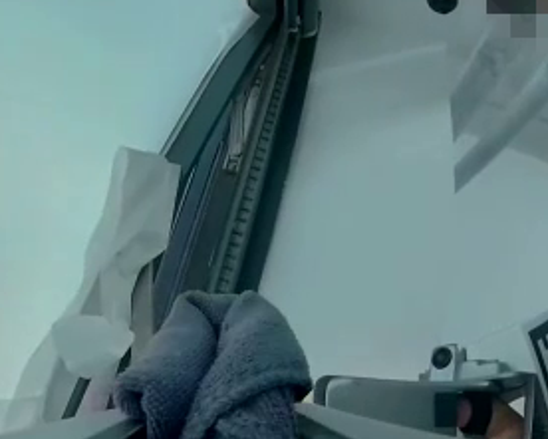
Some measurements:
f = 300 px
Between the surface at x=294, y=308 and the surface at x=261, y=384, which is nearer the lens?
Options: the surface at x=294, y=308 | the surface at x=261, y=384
the surface at x=261, y=384
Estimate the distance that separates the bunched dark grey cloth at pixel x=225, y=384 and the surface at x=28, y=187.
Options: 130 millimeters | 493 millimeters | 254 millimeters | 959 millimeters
254 millimeters
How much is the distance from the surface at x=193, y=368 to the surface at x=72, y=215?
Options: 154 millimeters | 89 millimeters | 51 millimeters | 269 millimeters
269 millimeters
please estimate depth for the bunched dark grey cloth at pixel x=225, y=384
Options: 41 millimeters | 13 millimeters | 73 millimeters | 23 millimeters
73 millimeters
